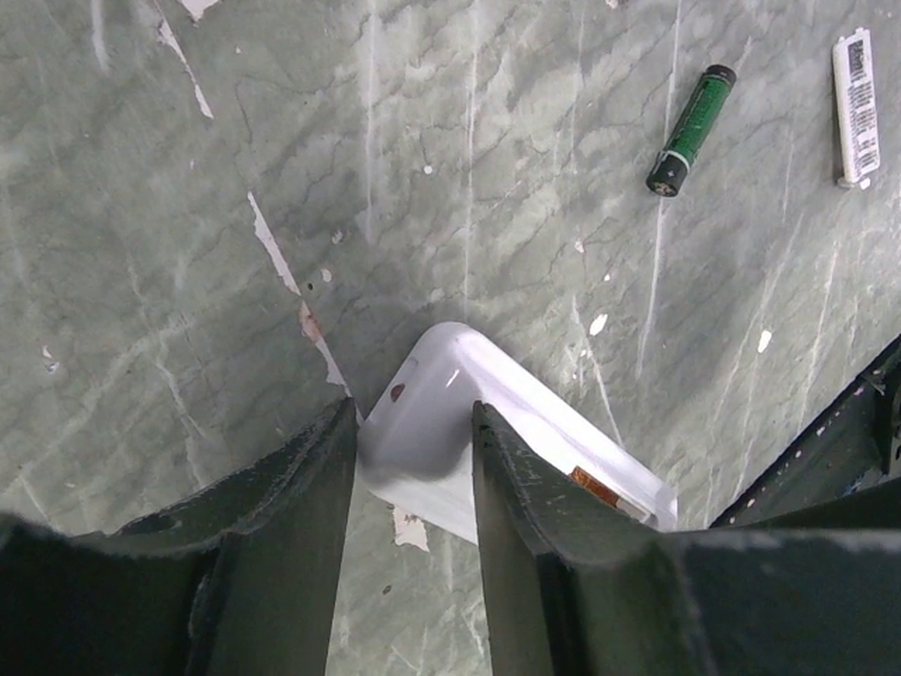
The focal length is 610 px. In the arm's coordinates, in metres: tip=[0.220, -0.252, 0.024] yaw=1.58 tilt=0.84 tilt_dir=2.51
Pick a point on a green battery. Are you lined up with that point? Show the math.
Green battery: pixel (677, 158)
Spot straight below the gripper: (407, 409)
Offset right in the picture ≈ 0.096 m
Offset up in the picture ≈ 0.063 m
Picture right, in the arm's axes = (cos(yaw), sin(yaw)) = (cos(1.58), sin(1.58)) = (-0.009, 1.000)
Picture up, in the arm's axes = (-sin(yaw), cos(yaw)) = (-1.000, -0.009)
Move = offset right * picture right + offset up * picture up = 0.096 * (-0.009, 1.000) + 0.063 * (-1.000, -0.009) = (-0.064, 0.095) m
New position = tip + move = (0.220, -0.252) + (-0.064, 0.095) = (0.156, -0.157) m
Length of the move = sqrt((-0.064)^2 + 0.095^2) = 0.115 m
Lined up (within 0.02 m)? 0.115 >= 0.02, so no
